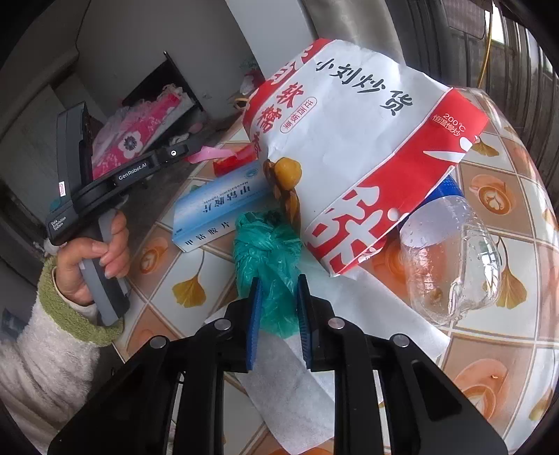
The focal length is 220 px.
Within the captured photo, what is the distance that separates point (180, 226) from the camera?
24.0cm

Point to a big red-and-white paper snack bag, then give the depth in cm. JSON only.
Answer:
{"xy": [360, 140], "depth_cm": 10.9}

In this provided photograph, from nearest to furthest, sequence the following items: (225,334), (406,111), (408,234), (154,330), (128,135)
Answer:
(225,334)
(406,111)
(408,234)
(154,330)
(128,135)

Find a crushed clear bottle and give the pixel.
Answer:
(451, 266)

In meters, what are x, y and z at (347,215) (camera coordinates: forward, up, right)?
(0.104, 0.008, 0.035)

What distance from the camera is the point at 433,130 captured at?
0.085 m

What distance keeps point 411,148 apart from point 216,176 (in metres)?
0.295

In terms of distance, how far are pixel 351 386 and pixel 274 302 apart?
7.8 centimetres

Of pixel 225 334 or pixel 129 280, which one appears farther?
pixel 129 280

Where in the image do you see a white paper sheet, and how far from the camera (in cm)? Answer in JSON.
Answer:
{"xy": [287, 382], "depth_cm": 13.4}

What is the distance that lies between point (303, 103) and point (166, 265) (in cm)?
24.5

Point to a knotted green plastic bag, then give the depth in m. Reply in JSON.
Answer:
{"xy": [271, 245], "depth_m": 0.140}

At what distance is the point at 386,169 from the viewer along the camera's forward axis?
0.319 feet

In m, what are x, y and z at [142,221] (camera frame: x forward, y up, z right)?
(1.414, 0.073, -1.029)

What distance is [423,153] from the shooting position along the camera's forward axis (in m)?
0.088

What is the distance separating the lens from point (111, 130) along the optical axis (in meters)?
1.616

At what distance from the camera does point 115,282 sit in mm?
178

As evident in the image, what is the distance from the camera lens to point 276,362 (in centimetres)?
14.6

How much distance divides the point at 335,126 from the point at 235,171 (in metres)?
0.166

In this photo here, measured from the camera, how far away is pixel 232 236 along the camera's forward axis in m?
0.241

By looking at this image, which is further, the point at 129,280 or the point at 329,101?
the point at 129,280
